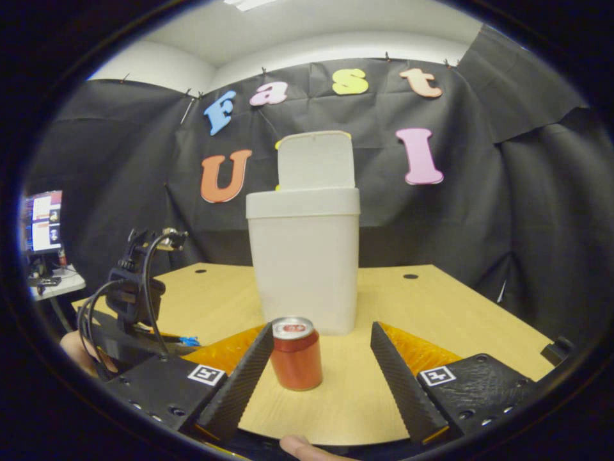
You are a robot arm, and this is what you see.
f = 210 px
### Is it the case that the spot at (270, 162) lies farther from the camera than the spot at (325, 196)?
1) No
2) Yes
2

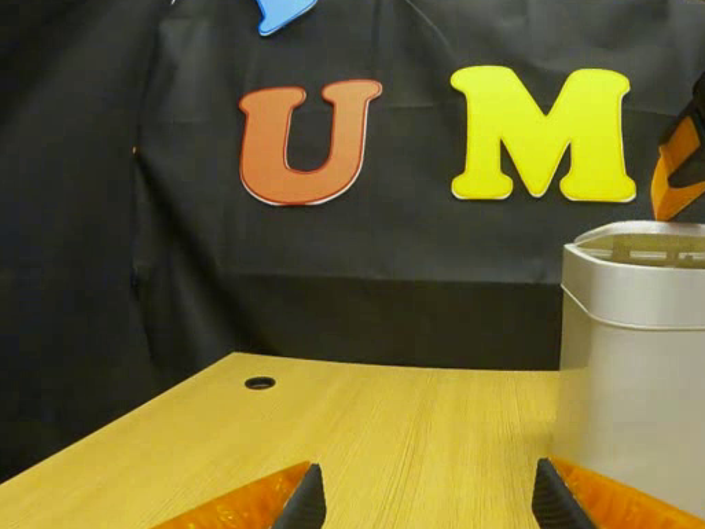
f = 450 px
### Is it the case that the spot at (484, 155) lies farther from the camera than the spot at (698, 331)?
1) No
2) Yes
2

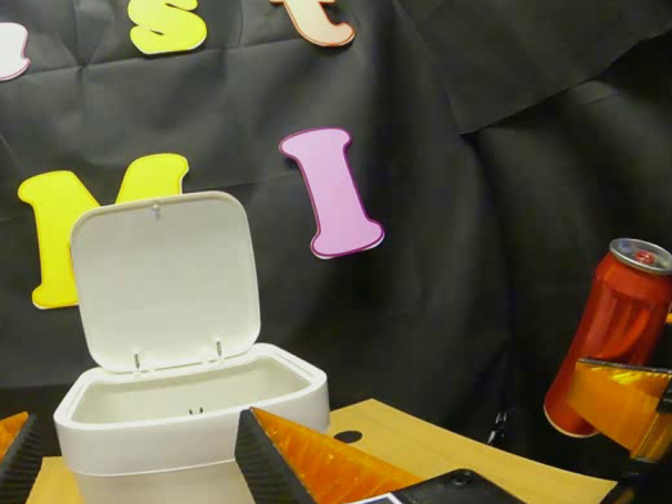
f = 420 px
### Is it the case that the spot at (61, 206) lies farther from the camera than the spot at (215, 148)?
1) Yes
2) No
2

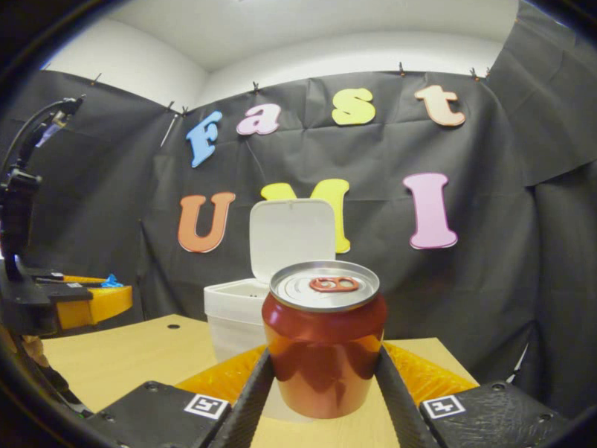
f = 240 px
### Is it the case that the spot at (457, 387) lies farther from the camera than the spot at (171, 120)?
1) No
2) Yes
1

